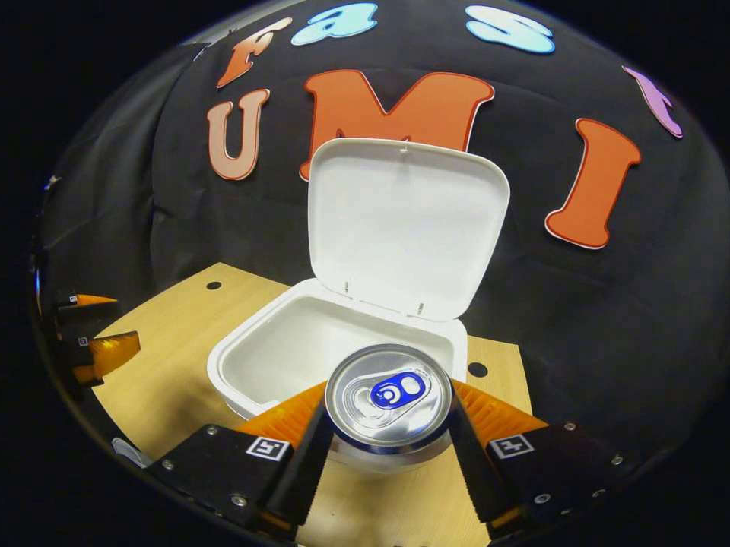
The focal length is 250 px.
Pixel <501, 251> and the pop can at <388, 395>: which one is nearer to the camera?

pop can at <388, 395>

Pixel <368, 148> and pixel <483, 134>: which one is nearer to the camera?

pixel <368, 148>

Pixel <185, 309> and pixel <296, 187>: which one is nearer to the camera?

pixel <296, 187>

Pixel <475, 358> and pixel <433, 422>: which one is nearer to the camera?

pixel <433, 422>

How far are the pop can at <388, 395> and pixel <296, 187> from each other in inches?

20.4

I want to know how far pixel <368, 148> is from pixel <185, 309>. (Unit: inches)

30.0

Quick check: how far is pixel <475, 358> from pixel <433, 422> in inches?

21.0

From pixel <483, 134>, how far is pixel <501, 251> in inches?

10.1

